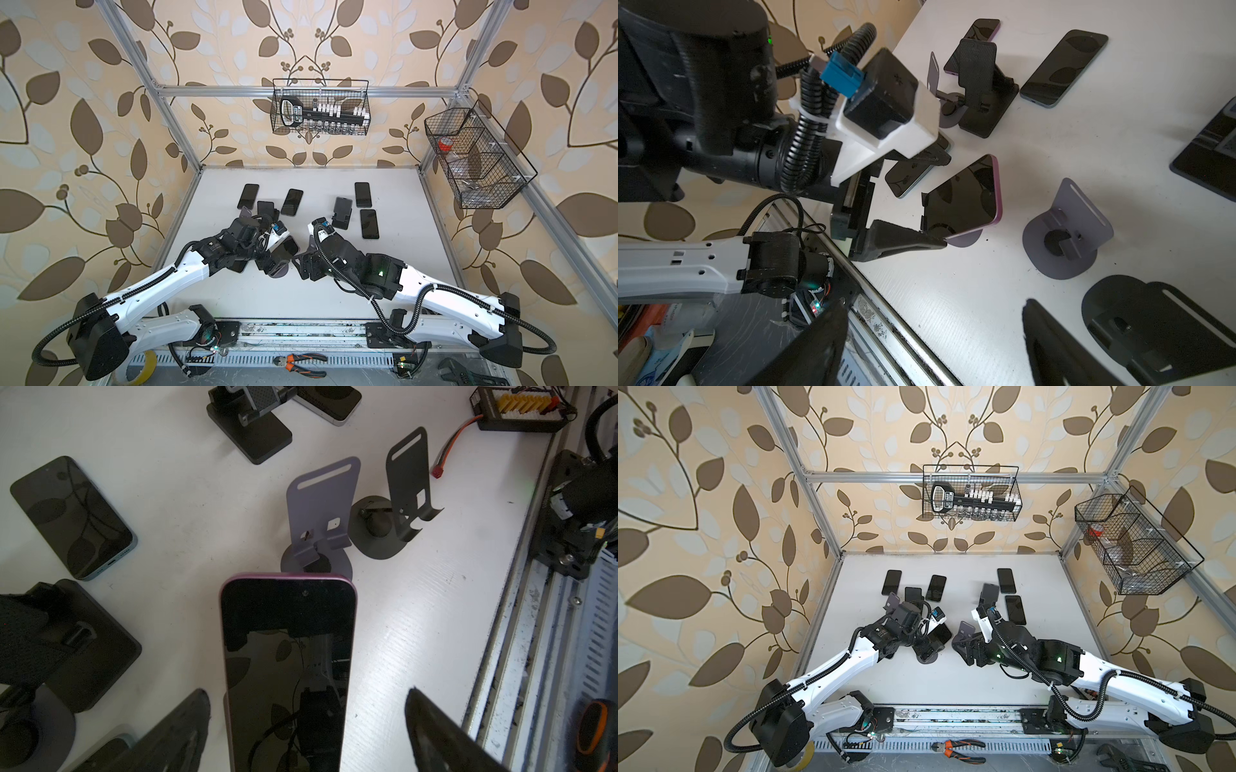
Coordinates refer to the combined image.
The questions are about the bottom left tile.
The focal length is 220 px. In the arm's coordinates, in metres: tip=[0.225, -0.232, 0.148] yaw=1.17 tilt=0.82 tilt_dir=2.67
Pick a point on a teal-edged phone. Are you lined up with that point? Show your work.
Teal-edged phone: at (71, 516)
Spot straight below the gripper: (304, 690)
Error right in the image ≈ -0.261 m
Error up in the image ≈ 0.160 m
Image right, in the arm's axes = (cos(yaw), sin(yaw)) = (cos(1.17), sin(1.17)) = (0.390, 0.921)
Image up, in the arm's axes = (-sin(yaw), cos(yaw)) = (-0.921, 0.390)
Move = error right * image right + error up * image up = -0.261 * (0.390, 0.921) + 0.160 * (-0.921, 0.390) = (-0.249, -0.178) m
New position = tip + move = (0.225, -0.232) + (-0.249, -0.178) = (-0.024, -0.410) m
Distance to move = sqrt((-0.249)^2 + (-0.178)^2) = 0.306 m
Lined up (within 0.02 m)? 0.306 >= 0.02, so no
